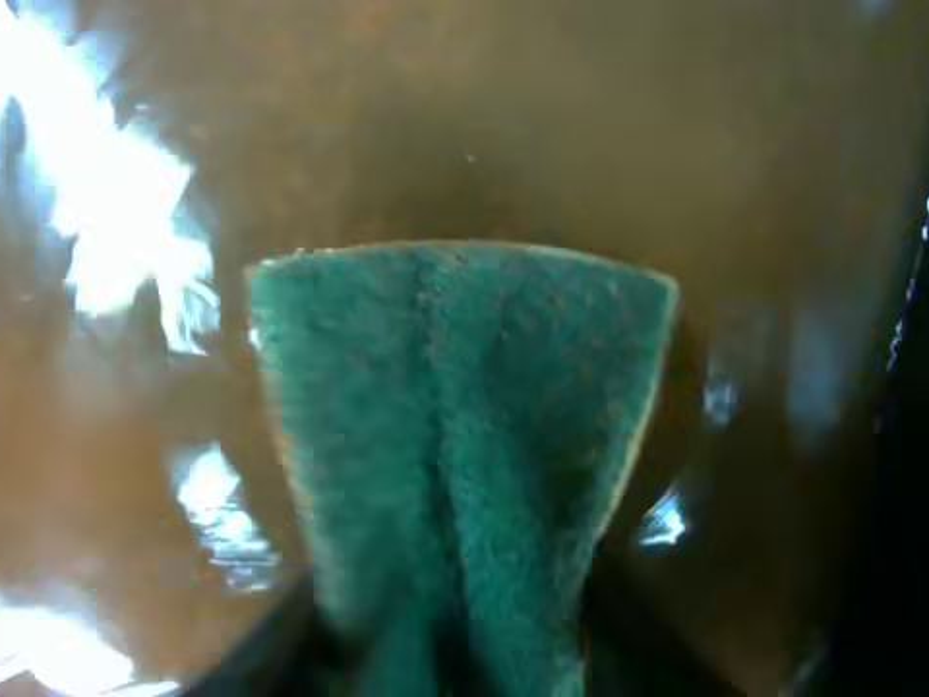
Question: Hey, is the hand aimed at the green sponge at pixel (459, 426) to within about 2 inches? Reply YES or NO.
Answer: YES.

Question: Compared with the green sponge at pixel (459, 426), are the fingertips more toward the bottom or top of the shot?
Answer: Bottom.

